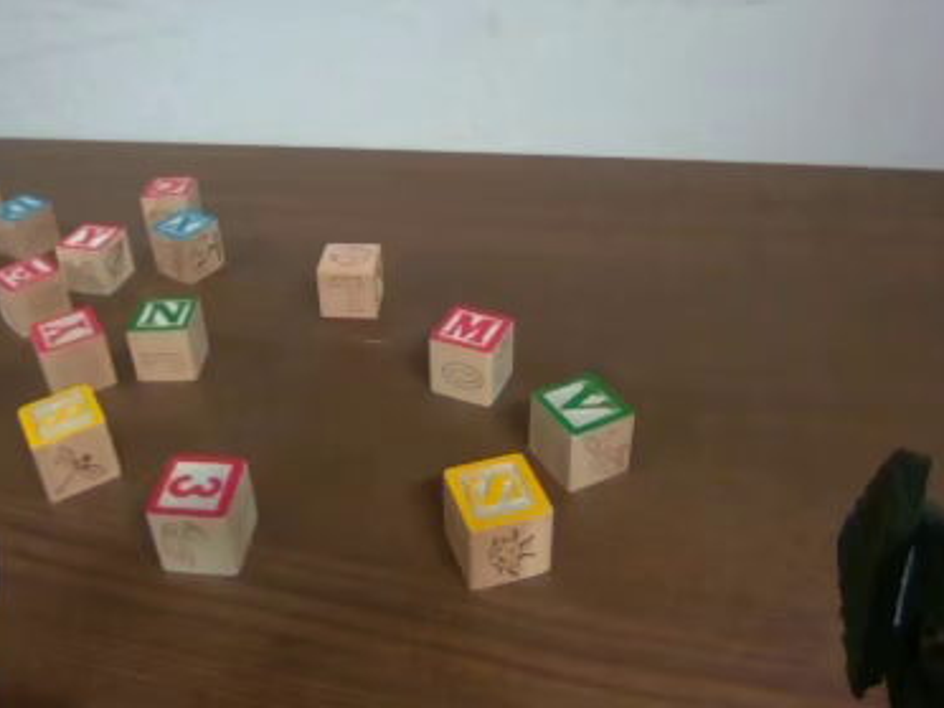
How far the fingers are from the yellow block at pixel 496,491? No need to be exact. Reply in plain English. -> The straight-line distance between the gripper tips and the yellow block at pixel 496,491 is 205 millimetres.
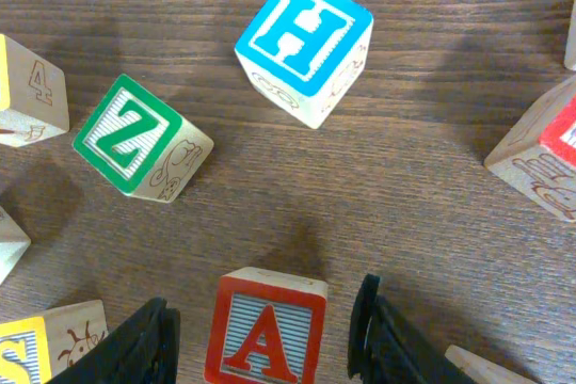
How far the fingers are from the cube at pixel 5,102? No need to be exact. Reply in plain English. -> The straight-line distance between the gripper tips and the cube at pixel 5,102 is 114 millimetres.
